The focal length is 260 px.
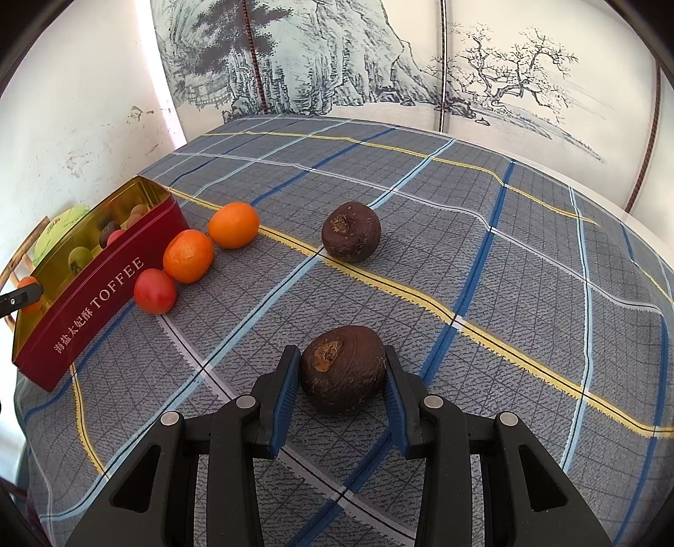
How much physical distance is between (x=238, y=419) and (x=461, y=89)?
61.0 cm

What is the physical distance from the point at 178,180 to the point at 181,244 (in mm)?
256

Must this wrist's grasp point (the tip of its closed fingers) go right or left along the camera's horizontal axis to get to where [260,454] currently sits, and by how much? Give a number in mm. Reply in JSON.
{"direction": "left", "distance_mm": 24}

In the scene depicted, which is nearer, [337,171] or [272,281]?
[272,281]

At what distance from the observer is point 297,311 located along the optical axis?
15.1 cm

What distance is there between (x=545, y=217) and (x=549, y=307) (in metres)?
0.128

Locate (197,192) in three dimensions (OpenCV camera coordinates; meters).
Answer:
(-0.178, -0.118, 0.280)

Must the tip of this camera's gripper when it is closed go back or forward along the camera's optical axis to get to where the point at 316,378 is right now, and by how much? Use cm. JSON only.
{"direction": "back", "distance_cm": 3.1}

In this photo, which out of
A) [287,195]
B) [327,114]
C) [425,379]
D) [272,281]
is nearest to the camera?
[425,379]

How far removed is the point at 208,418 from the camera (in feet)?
0.234

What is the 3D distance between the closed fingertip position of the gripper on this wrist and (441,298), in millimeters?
70

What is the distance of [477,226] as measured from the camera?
190 mm

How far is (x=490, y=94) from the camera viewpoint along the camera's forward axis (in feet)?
1.132

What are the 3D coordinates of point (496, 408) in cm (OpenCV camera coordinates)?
(7.9, 6.2, 10.1)

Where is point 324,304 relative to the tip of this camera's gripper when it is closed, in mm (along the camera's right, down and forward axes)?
(-9, -25, 24)

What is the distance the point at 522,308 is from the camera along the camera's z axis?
137 mm

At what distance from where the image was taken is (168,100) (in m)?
0.681

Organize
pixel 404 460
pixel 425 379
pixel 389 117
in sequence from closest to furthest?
pixel 404 460, pixel 425 379, pixel 389 117

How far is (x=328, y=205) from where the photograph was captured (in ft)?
0.723

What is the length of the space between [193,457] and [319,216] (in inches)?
7.48

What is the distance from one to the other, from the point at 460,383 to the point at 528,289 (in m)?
0.091

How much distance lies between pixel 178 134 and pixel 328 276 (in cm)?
112.7

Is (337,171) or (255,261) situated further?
(337,171)

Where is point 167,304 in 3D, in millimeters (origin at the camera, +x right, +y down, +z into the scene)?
(-115, 13, 148)

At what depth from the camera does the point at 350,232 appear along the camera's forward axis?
15.8 centimetres

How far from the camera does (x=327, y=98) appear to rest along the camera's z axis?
524mm

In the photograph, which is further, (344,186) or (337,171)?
(337,171)
